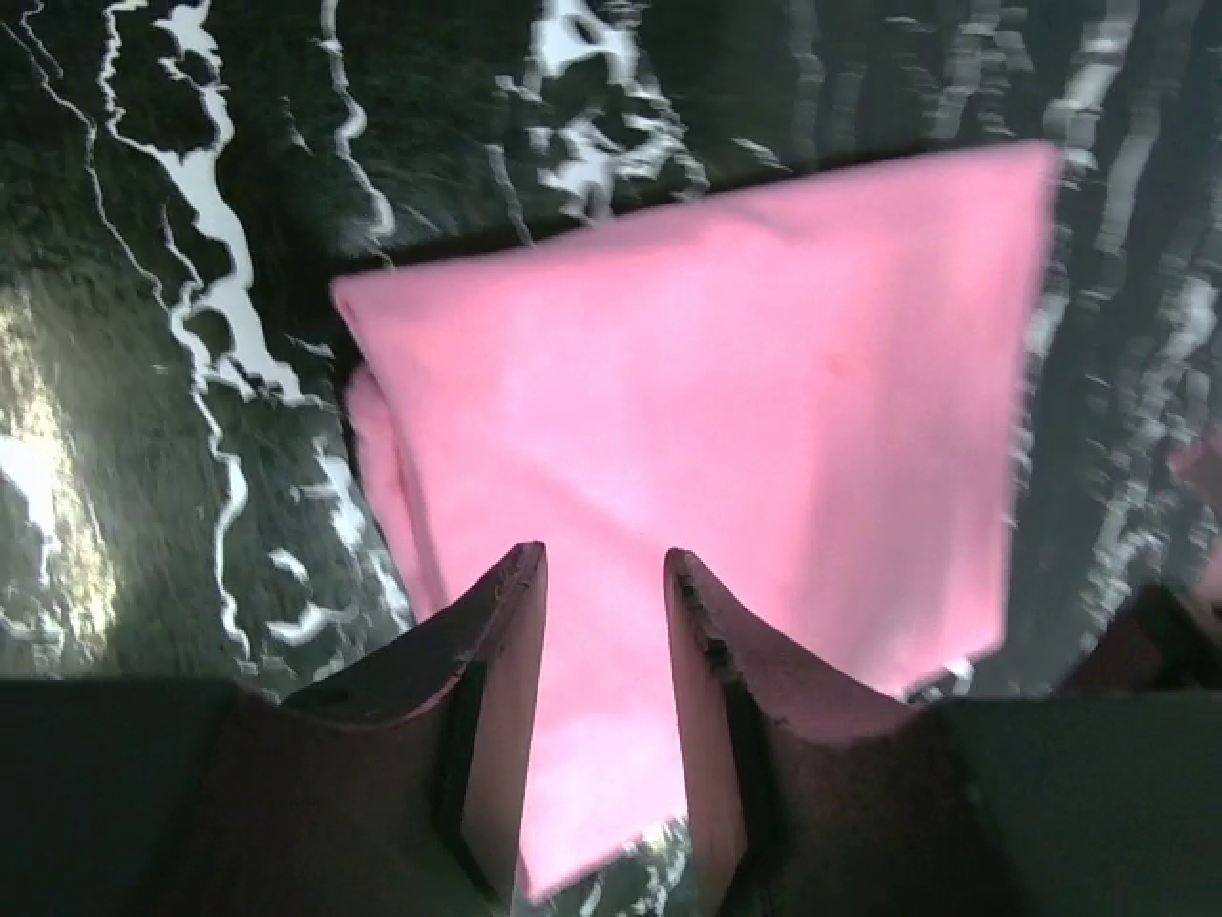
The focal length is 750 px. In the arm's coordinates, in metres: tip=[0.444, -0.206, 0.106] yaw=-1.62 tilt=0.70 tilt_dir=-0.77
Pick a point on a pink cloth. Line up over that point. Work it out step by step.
Pink cloth: at (760, 381)
Where the gripper would land: (489, 459)
Error right in the picture ≈ 0.093 m
Error up in the picture ≈ 0.012 m
Picture right, in the arm's axes = (cos(yaw), sin(yaw)) = (cos(-1.62), sin(-1.62)) = (-0.049, -0.999)
Picture up, in the arm's axes = (-sin(yaw), cos(yaw)) = (0.999, -0.049)
Move = error right · picture right + error up · picture up = 0.093 · (-0.049, -0.999) + 0.012 · (0.999, -0.049) = (0.007, -0.093) m
New position = tip + move = (0.444, -0.206) + (0.007, -0.093) = (0.451, -0.299) m
Distance to move = √(0.007² + (-0.093)²) = 0.093 m
Lined up already (within 0.02 m)? 0.093 ≥ 0.02, so no
